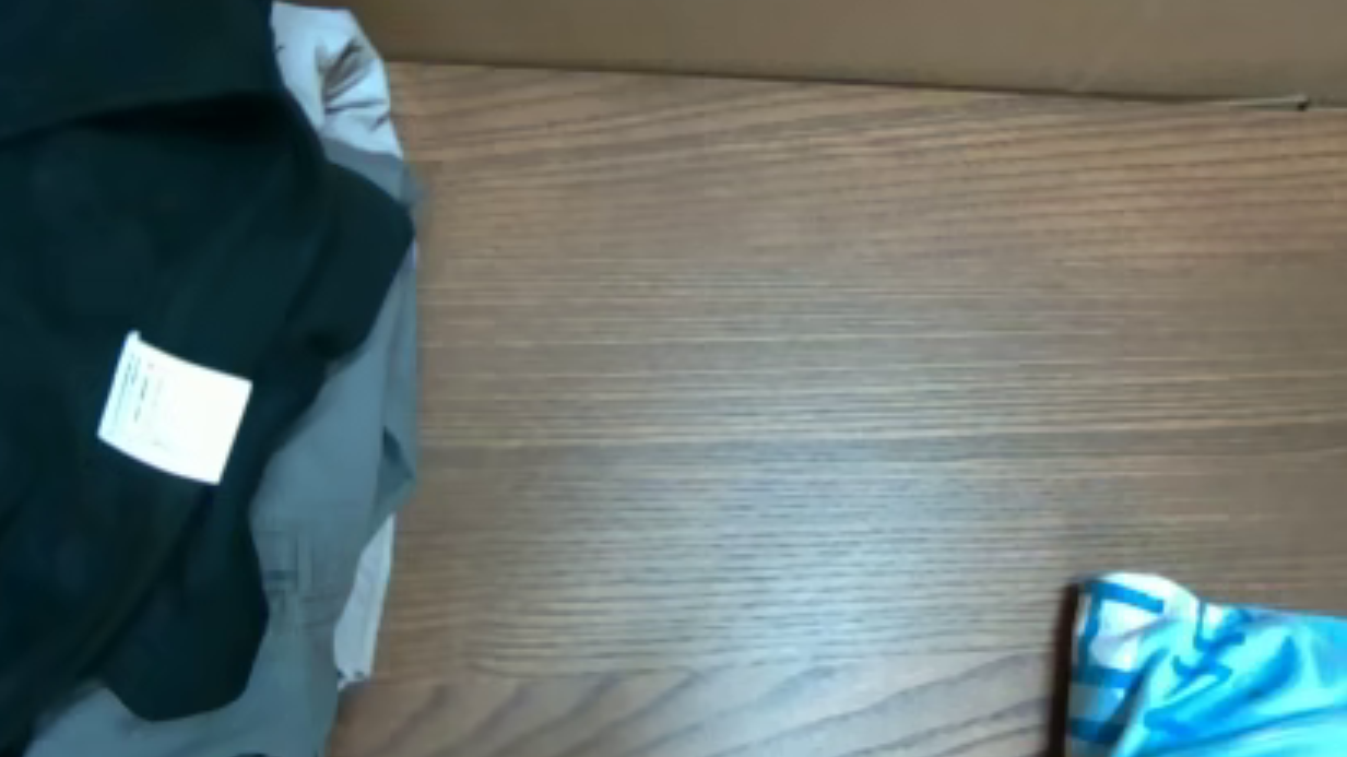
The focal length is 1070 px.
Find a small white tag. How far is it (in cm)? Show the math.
Pixel: (172, 411)
Edges: (113, 386), (233, 437)
Size in the image = √((233 − 113)² + (437 − 386)²) = 130 px
Actual size ≈ 3.0 cm
Distance from the camera = focal length × actual size / size in the image = 1070 × 3.0 / 130 = 24.7 cm
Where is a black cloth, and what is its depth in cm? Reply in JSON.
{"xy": [47, 178], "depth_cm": 25.5}
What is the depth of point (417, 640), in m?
0.40
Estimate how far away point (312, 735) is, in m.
0.32
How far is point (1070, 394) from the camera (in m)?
0.47
